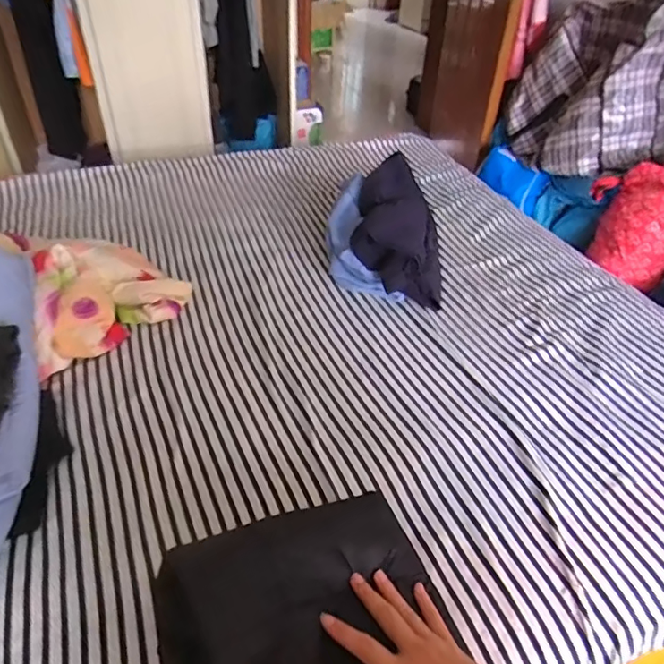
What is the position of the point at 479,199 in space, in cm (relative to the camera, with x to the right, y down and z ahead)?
(39.2, -35.4, 138.2)

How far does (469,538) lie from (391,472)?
0.134 m

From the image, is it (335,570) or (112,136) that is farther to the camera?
(112,136)

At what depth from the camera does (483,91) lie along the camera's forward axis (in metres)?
2.377

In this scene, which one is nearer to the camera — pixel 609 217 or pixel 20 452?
pixel 20 452

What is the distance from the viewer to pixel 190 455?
2.531ft

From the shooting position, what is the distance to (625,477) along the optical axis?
2.418ft

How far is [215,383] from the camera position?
88.3 cm

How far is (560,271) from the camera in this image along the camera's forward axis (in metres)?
1.160

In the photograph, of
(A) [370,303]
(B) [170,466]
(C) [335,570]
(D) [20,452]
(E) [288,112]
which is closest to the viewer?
(C) [335,570]

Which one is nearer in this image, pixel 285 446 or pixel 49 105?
pixel 285 446

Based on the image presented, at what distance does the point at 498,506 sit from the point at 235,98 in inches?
72.75

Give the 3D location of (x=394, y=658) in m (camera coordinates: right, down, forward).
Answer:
(0.056, 0.295, 0.470)

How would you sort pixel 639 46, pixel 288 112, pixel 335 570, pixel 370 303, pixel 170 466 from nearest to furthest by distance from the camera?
pixel 335 570
pixel 170 466
pixel 370 303
pixel 639 46
pixel 288 112

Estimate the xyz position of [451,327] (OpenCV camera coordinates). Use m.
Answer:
(0.232, -0.008, 1.011)

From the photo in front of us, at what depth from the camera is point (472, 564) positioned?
637mm

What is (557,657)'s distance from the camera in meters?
0.573

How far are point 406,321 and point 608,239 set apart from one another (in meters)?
1.224

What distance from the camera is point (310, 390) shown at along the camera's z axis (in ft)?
2.848

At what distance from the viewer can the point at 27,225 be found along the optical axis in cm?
124.9

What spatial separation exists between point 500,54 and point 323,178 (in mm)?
1128

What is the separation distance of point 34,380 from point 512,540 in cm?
70.4

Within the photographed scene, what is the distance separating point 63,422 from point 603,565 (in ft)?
2.604
